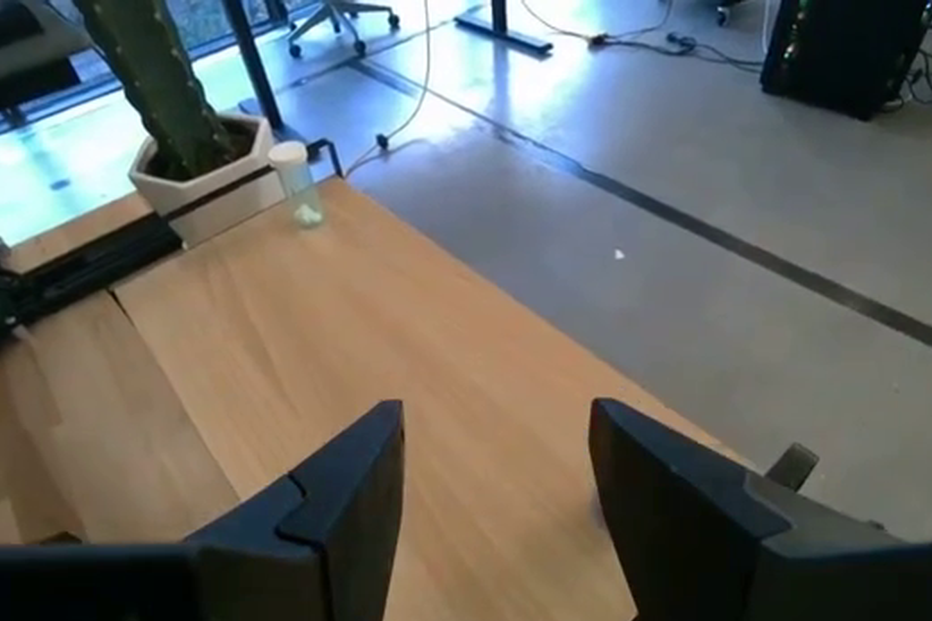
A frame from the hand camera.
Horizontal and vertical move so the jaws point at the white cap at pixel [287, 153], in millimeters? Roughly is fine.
Left 127 mm and up 25 mm
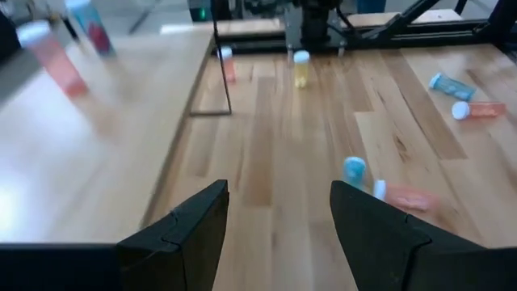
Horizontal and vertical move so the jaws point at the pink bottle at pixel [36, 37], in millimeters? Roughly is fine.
Left 211 mm and up 69 mm
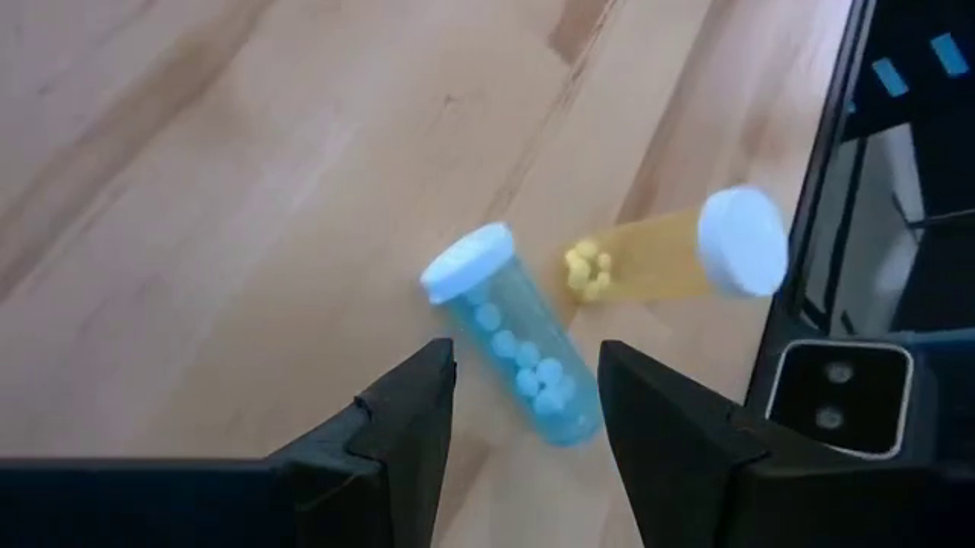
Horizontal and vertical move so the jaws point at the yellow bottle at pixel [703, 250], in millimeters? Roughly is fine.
Right 40 mm and up 22 mm
